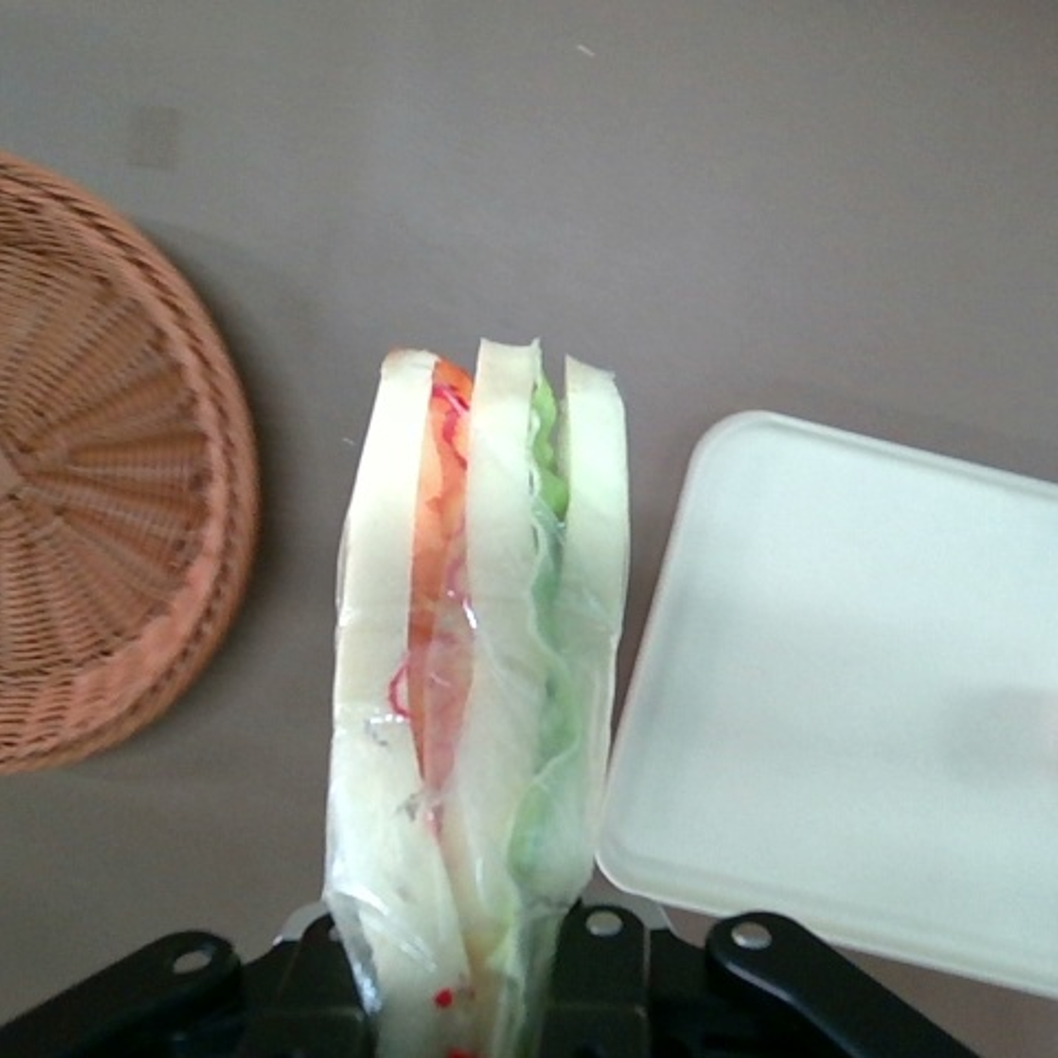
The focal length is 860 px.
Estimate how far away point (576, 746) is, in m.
0.127
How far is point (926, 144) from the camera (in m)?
0.408
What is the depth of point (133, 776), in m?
0.469
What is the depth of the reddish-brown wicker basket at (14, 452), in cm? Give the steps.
Real span ~ 27.2 cm
Edge pixels: (41, 170), (41, 765)
Span in pixels = 765 - 170 = 595 px
Distance from the camera = focal length * real span / span in pixels = 860 * 27.2 / 595 = 39.3 cm
